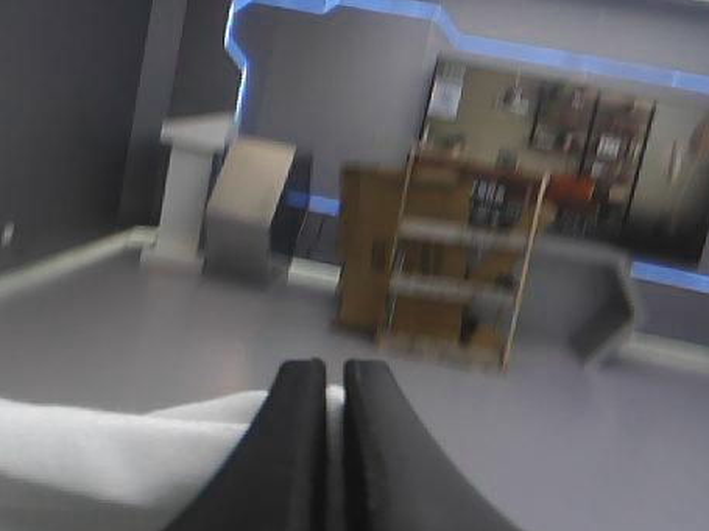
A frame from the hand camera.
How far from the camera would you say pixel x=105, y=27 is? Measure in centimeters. Pixel x=105, y=27 sits about 497.0 cm away.
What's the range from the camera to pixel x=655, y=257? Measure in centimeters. Roughly 560.0 cm from the viewpoint.
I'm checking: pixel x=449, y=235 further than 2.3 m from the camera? yes
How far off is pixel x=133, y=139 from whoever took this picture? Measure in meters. It's about 5.831 m away.
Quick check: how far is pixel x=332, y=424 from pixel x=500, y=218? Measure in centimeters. Roughly 458.6 cm in a straight line.
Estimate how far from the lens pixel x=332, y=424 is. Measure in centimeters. Its depth is about 11.0 cm.
